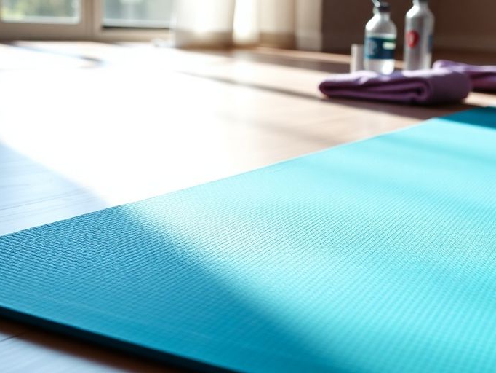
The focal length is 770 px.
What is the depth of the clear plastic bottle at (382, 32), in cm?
237.5
